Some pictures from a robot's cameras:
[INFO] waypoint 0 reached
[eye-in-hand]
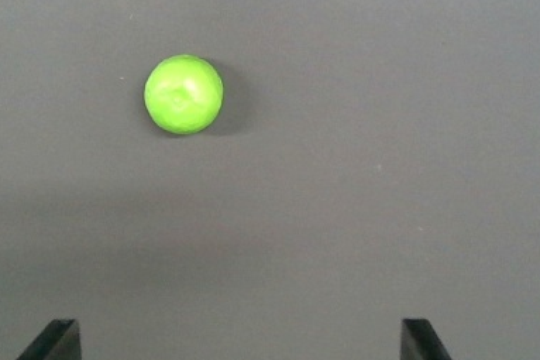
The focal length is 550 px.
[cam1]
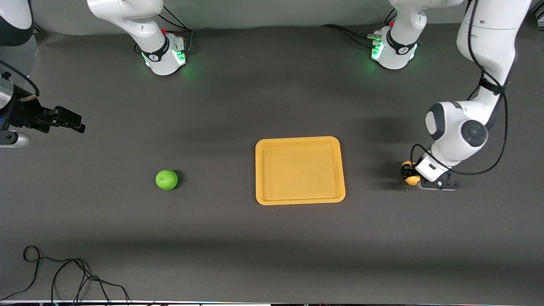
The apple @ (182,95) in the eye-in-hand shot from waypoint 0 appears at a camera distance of 20 inches.
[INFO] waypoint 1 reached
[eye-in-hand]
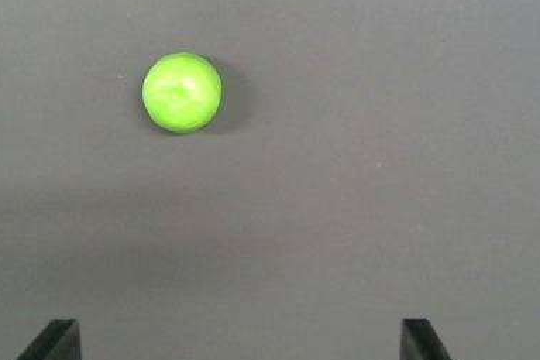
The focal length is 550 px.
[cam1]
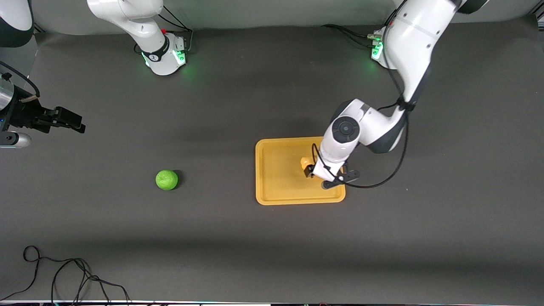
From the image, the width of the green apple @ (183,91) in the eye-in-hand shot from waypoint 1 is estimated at 3 inches.
